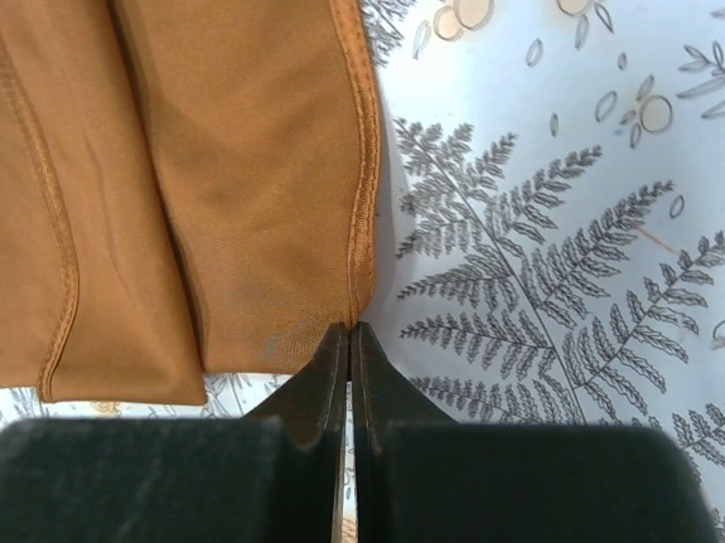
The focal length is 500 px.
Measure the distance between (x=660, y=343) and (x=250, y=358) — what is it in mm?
132

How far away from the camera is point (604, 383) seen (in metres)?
0.133

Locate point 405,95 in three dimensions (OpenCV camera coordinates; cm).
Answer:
(1.2, -5.0, 13.9)

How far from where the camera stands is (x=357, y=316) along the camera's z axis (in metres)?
0.160

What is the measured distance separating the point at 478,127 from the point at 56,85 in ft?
0.540

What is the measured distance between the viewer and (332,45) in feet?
0.472

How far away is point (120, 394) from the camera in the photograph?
0.212m

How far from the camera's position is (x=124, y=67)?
0.182m

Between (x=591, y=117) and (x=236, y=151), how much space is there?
0.359ft

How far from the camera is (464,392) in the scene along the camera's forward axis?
6.00 inches

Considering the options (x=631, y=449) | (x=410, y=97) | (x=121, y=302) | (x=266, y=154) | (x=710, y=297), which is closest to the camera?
(x=631, y=449)

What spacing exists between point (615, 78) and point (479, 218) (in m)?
0.046

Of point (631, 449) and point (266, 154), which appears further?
point (266, 154)

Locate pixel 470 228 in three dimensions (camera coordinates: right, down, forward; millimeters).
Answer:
(31, -12, 140)

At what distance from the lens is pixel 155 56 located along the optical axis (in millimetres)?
173

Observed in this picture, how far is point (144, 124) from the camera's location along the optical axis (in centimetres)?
18.4

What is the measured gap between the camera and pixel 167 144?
0.181m

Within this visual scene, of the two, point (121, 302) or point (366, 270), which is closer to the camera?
point (366, 270)

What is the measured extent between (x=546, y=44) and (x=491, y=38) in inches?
0.55

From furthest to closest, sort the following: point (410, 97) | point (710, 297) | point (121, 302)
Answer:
point (121, 302), point (410, 97), point (710, 297)

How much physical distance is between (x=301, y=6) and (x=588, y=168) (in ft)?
0.306

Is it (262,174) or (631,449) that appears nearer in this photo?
(631,449)

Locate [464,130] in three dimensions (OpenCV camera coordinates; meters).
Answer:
(0.028, -0.038, 0.135)
